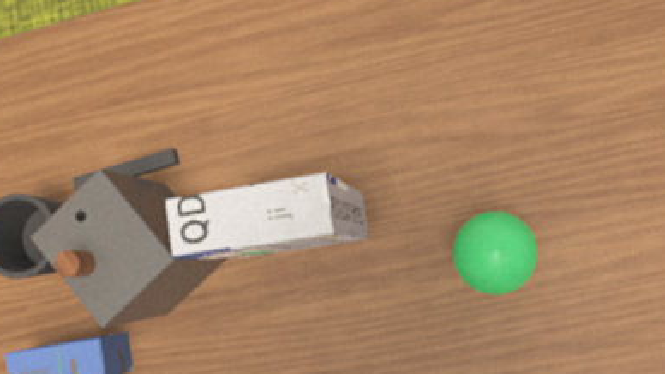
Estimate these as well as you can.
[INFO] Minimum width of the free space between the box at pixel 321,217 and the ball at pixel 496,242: 4.8 cm
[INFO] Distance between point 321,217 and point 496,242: 9.2 cm
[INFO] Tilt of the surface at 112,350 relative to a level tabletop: 90 degrees
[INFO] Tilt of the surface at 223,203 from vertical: 90 degrees
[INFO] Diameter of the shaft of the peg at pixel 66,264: 1.3 cm
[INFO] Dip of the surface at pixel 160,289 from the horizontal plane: 90 degrees
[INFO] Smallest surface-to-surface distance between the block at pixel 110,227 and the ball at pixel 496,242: 13.2 cm
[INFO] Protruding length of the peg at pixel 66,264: 1.4 cm
